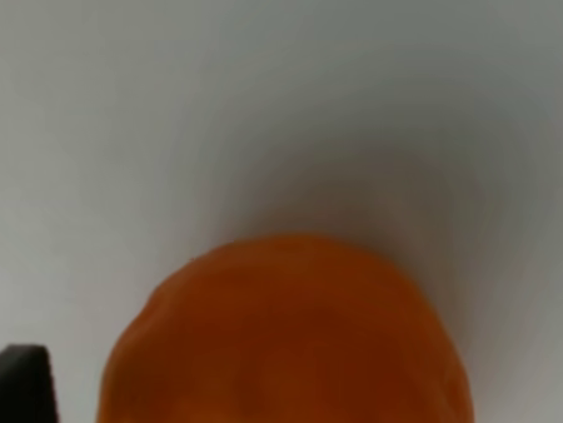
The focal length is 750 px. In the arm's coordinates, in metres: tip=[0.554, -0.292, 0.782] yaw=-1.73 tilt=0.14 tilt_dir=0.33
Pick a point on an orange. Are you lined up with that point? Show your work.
Orange: at (282, 368)
Where the gripper would land: (341, 379)
Gap right in the picture: about -0.009 m
Gap up in the picture: about 0.003 m
Picture right, in the arm's axes = (cos(yaw), sin(yaw)) = (cos(-1.73), sin(-1.73)) = (-0.159, -0.987)
Picture up, in the arm's axes = (-sin(yaw), cos(yaw)) = (0.987, -0.159)
Move = gap right * picture right + gap up * picture up = -0.009 * (-0.159, -0.987) + 0.003 * (0.987, -0.159) = (0.004, 0.008) m
Target = tip + move = (0.554, -0.292) + (0.004, 0.008) = (0.558, -0.284) m
Length of the move = sqrt(0.004^2 + 0.008^2) = 0.009 m
Lined up (within 0.02 m)? 0.009 < 0.02, so yes
